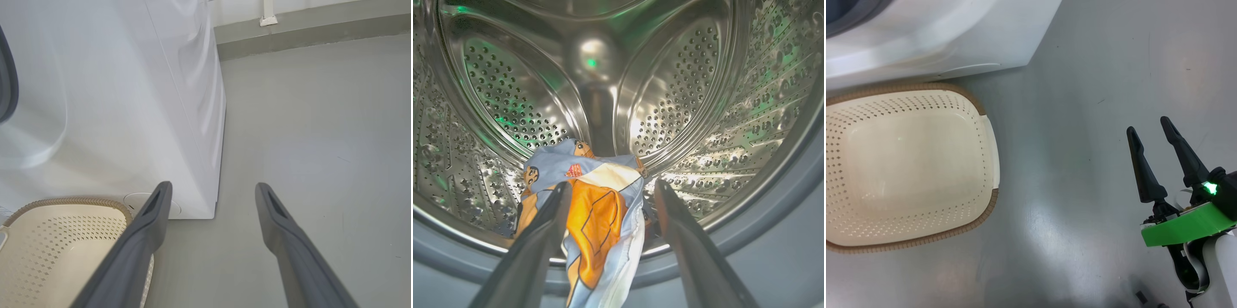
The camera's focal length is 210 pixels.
Q1. is the washer located at (113, 107) behind the spot at (346, 74) depth-wise
True or false?
A1. false

Q2. is the spot at (382, 89) behind the spot at (155, 30) depth-wise
True or false?
A2. true

Q3. is the spot at (255, 76) behind the grey-blue gasket located at (3, 86) depth-wise
True or false?
A3. true

Q4. is the spot at (277, 11) behind the spot at (29, 206) depth-wise
True or false?
A4. true

